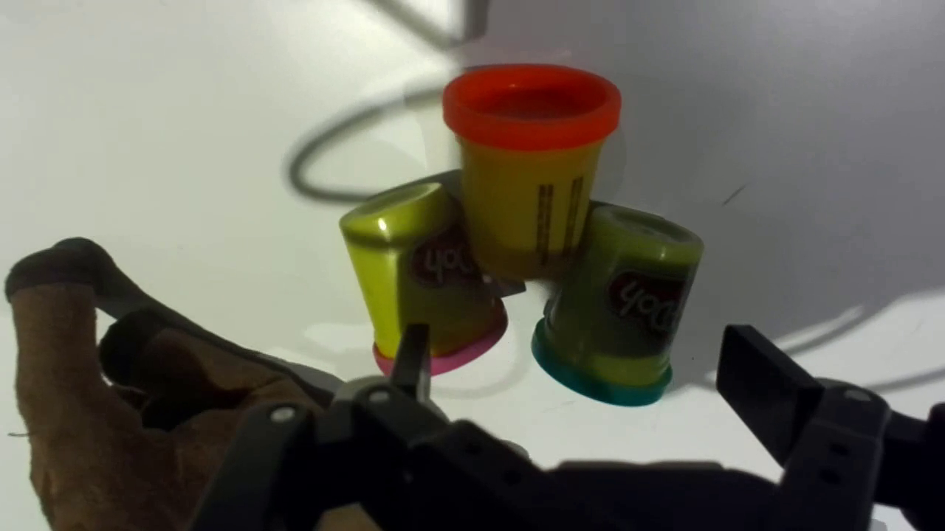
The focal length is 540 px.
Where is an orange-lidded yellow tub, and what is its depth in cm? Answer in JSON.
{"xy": [530, 198], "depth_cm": 15.6}
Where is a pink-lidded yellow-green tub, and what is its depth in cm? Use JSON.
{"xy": [395, 273], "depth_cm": 17.6}
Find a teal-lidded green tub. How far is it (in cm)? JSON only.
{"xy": [628, 295], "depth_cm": 17.1}
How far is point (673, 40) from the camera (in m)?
0.171
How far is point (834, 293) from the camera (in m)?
0.211
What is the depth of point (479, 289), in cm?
18.7
